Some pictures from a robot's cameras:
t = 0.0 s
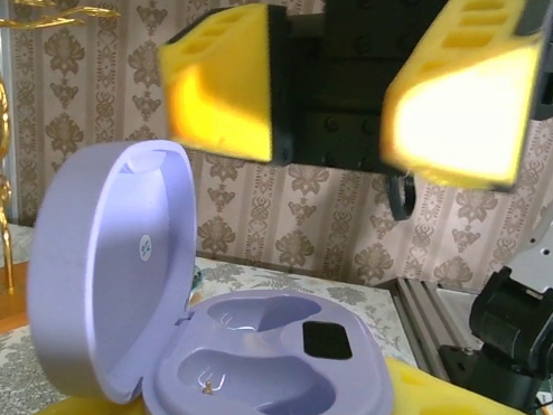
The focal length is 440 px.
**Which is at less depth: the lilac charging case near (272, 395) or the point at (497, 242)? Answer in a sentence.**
The lilac charging case near (272, 395) is closer.

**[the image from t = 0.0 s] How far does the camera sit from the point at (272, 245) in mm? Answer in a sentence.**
The depth is 773 mm.

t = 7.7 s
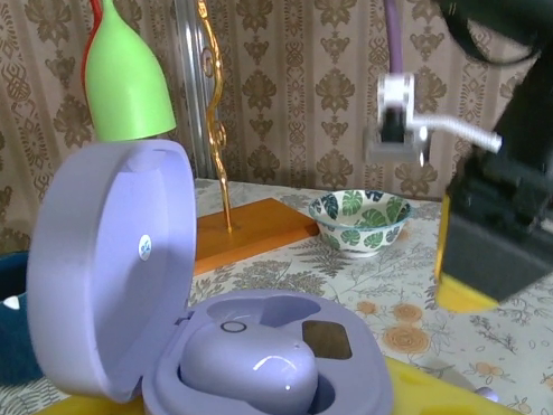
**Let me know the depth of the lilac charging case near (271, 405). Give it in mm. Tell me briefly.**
60 mm, roughly.

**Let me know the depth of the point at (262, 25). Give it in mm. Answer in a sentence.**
The depth is 752 mm.

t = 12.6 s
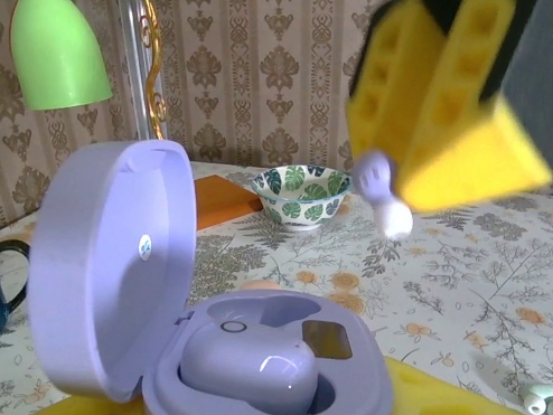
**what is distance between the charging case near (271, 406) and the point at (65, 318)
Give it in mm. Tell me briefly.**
Close to 30 mm.

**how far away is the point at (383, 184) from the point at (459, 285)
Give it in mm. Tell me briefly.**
About 336 mm, straight-line.

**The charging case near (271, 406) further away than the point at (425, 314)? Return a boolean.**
False

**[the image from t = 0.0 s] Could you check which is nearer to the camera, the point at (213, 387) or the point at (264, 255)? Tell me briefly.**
The point at (213, 387), I think.

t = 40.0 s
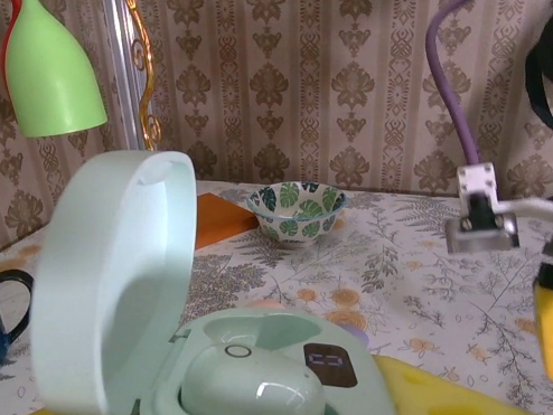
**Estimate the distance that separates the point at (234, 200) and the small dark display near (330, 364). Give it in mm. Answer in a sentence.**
I get 620 mm.

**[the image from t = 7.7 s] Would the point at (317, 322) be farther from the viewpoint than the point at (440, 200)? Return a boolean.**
False

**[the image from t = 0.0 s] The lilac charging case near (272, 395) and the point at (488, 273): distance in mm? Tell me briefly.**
Straight line: 791 mm.

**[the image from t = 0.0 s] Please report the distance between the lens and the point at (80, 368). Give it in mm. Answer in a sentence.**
It's 54 mm away.

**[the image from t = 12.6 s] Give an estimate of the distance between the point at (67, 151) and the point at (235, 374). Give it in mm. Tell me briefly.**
Straight line: 701 mm.

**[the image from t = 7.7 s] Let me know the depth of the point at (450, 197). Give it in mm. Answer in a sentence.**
The camera is 247 mm from the point at (450, 197).

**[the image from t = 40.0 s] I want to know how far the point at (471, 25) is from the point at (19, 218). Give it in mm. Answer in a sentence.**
It comes to 697 mm.

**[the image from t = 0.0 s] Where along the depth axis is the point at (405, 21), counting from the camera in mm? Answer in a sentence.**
The depth is 155 mm.

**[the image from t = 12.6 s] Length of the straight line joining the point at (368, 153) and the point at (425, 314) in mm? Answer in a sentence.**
My estimate is 291 mm.

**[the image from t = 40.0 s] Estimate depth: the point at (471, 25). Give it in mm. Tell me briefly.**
Roughly 637 mm.

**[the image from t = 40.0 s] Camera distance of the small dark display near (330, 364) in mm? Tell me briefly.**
Around 76 mm.

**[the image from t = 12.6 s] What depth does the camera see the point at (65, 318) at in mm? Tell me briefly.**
51 mm, roughly.

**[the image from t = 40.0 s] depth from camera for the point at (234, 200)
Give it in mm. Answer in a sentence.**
That's 689 mm.

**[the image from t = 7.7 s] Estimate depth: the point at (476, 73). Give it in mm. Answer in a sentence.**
I'd say 648 mm.

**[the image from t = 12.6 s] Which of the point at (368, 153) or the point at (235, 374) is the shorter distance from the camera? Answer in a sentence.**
The point at (235, 374) is closest.

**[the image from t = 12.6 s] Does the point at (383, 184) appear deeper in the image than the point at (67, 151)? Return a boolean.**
False

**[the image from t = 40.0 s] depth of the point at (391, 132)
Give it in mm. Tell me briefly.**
Maybe 722 mm.

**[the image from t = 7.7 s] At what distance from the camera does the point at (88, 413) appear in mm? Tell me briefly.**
About 65 mm from the camera.

